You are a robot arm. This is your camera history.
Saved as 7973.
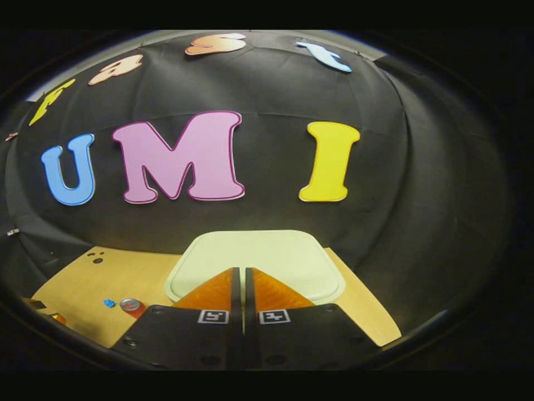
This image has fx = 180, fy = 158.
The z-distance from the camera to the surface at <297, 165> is 47.6 centimeters.
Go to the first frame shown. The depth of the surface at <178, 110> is 35.2 centimeters.
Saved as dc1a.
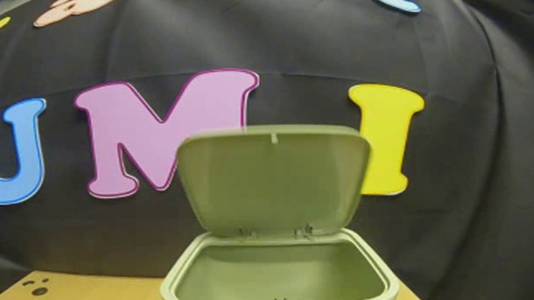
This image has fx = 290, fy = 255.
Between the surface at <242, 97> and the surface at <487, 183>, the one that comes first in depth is the surface at <242, 97>.
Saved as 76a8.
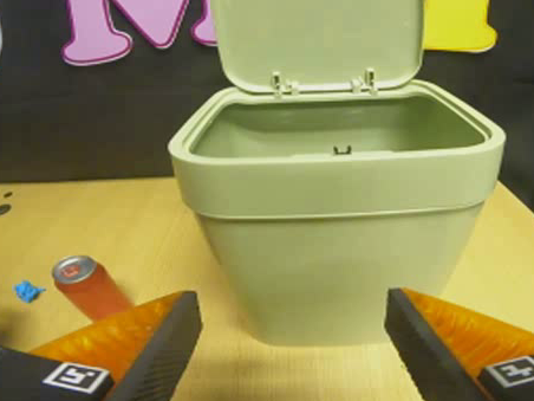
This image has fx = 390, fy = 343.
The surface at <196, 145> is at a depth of 25.0 centimeters.
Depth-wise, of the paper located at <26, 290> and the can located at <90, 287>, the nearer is the can.
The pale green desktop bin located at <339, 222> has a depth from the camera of 21.8 centimeters.
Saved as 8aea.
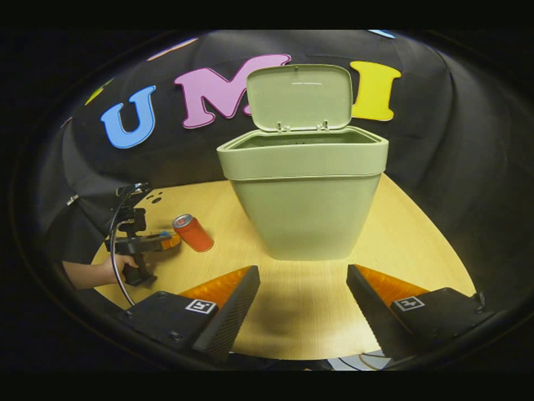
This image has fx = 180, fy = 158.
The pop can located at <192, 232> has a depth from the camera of 36.0 centimeters.
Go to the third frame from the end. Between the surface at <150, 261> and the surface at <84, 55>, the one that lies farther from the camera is the surface at <150, 261>.
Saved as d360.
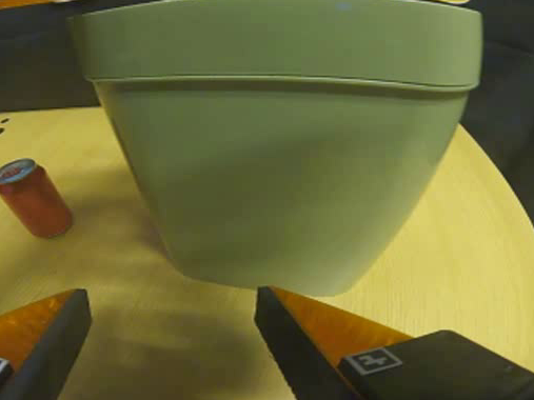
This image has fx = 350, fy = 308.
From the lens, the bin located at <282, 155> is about 16.1 centimeters away.
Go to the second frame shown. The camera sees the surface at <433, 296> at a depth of 68.0 centimeters.
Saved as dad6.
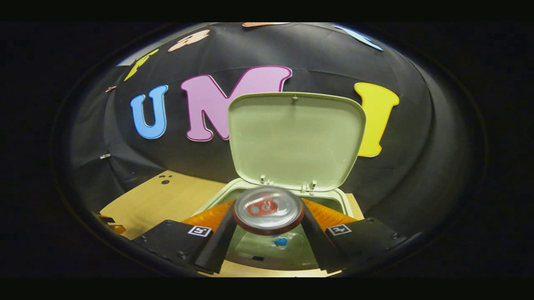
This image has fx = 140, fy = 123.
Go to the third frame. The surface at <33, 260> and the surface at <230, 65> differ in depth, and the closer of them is the surface at <230, 65>.
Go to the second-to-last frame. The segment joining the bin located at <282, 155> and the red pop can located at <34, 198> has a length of 28.4 centimeters.
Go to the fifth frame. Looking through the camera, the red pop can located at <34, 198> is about 29.0 centimeters away.
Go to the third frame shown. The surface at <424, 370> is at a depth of 10.3 centimeters.
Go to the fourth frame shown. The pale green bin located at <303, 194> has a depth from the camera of 20.1 centimeters.
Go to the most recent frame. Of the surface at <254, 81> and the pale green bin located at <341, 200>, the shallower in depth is the pale green bin located at <341, 200>.
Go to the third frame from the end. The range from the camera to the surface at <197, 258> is 39.5 centimeters.
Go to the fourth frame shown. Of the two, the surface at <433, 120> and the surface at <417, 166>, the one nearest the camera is the surface at <433, 120>.
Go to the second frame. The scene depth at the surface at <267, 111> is 52.4 centimeters.
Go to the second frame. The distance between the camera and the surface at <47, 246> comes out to 54.7 centimeters.
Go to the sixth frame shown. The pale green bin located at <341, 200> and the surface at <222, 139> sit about 39.8 centimeters from each other.
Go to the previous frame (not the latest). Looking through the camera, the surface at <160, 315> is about 27.4 centimeters away.
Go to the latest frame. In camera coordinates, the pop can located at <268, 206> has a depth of 9.6 centimeters.
